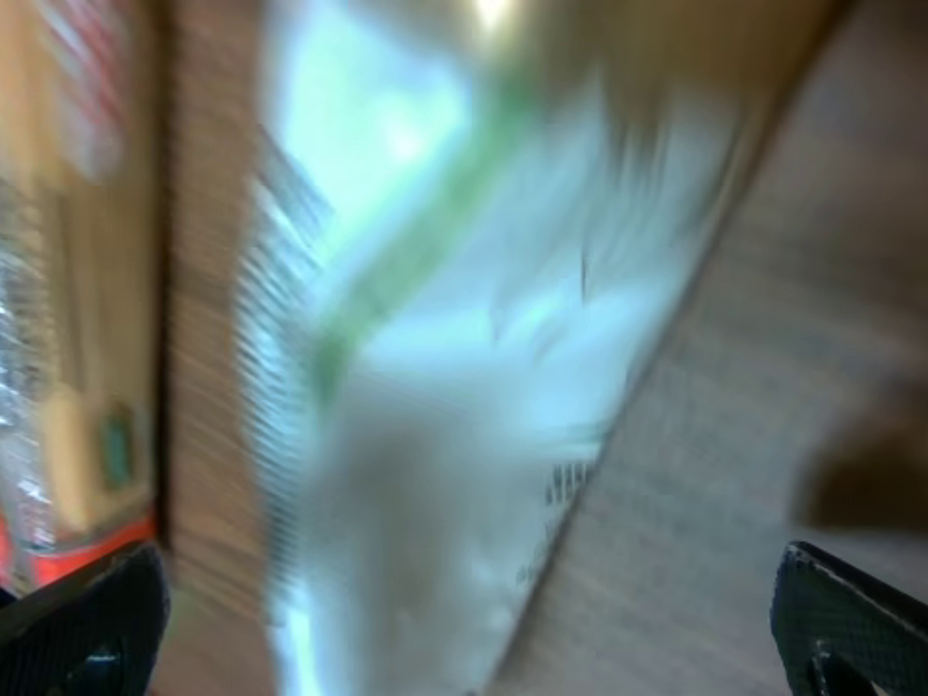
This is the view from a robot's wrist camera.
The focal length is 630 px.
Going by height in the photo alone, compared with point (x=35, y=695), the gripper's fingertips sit higher.
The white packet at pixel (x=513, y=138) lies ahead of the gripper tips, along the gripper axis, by 2 centimeters.
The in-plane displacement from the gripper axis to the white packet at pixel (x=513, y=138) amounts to 1 centimeter to the right and 6 centimeters up.
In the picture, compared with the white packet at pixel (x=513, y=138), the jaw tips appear lower.
